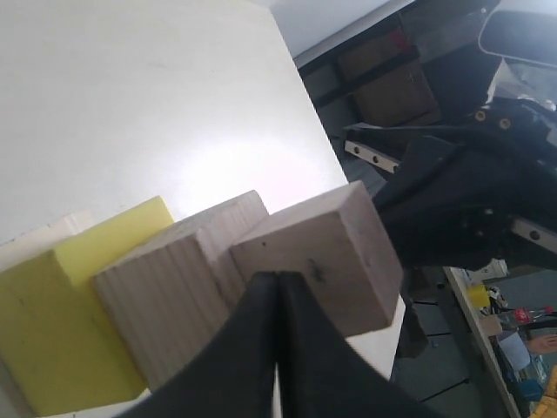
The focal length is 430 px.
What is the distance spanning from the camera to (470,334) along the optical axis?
2.031m

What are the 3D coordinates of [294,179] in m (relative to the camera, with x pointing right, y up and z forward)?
(0.029, 0.016, 0.689)

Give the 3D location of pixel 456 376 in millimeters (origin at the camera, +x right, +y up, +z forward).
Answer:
(1191, -1236, 2867)

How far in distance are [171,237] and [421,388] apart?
322.6cm

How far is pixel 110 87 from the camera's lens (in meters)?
0.404

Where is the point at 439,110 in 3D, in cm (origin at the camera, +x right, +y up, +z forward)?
(128.6, 63.1, 341.2)

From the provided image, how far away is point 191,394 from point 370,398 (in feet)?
0.086

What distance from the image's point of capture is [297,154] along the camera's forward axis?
734 mm

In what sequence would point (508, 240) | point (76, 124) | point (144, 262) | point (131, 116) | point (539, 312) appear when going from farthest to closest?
point (539, 312) > point (131, 116) > point (76, 124) > point (508, 240) > point (144, 262)

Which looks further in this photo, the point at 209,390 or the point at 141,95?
the point at 141,95

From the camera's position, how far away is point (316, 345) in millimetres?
80

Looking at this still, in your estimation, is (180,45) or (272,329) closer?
(272,329)

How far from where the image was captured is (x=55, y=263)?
14.3 cm

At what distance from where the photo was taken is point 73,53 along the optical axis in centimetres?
37.9

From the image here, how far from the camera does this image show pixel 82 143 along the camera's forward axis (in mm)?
350

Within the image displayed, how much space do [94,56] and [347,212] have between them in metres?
0.359

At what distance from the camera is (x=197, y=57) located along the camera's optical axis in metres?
0.561

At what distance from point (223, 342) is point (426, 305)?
314.1cm

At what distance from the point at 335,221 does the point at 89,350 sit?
100mm

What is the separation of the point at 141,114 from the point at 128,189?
0.296 ft

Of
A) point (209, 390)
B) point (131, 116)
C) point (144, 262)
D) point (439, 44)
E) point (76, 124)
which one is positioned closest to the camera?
point (209, 390)

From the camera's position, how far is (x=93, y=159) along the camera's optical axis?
35.4 cm

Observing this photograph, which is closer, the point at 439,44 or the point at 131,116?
the point at 131,116
